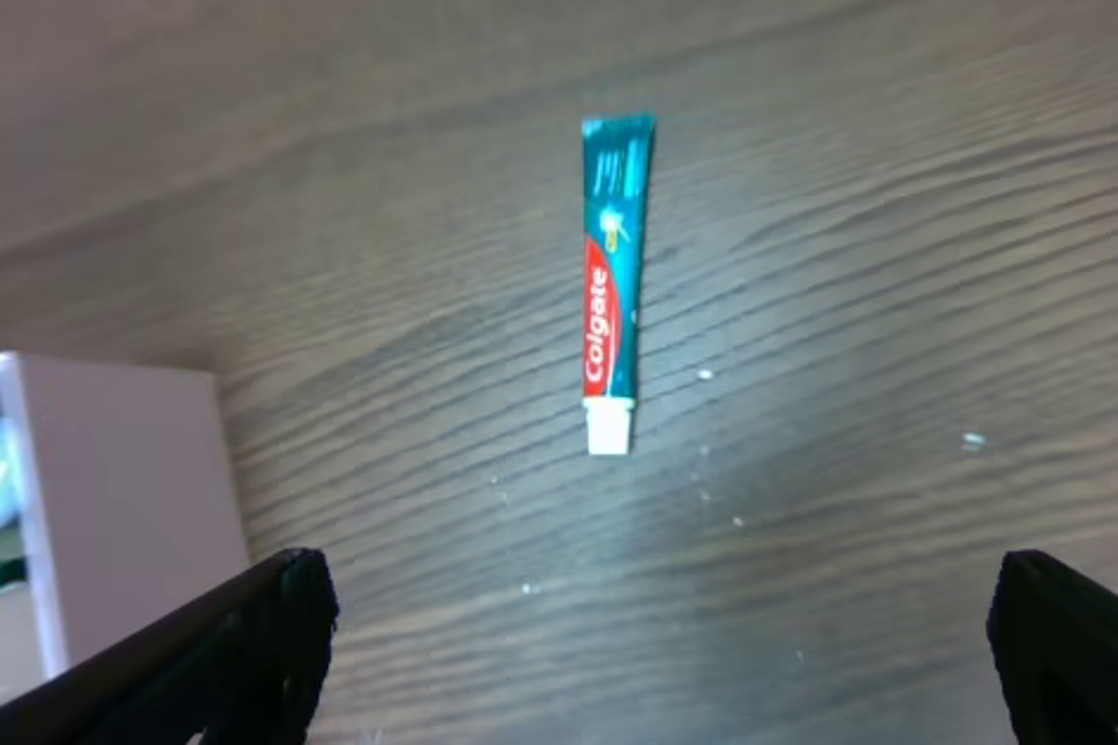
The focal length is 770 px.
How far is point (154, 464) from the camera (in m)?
0.29
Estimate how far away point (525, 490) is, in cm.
32.5
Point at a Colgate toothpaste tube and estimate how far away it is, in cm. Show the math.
Location: (618, 138)
Edge pixels: (618, 119), (618, 452)
Apparent size = 452 - 119 = 333 px
Physical size ≈ 14.5 cm
Depth = focal length * physical size / apparent size = 770 * 14.5 / 333 = 33.5 cm
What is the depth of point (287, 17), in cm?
36.8
